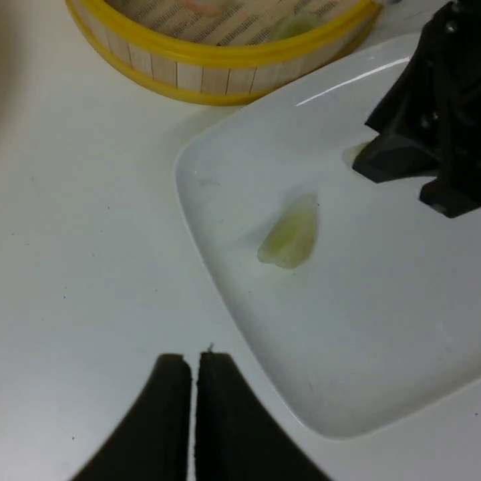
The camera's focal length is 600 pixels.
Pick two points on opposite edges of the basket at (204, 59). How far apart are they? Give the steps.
Real span: about 18.2 cm
Edge pixels: (98, 52), (349, 52)
Span in pixels = 349 - 98 = 251 px
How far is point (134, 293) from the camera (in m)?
0.421
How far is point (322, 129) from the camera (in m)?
0.445
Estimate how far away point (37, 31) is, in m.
0.463
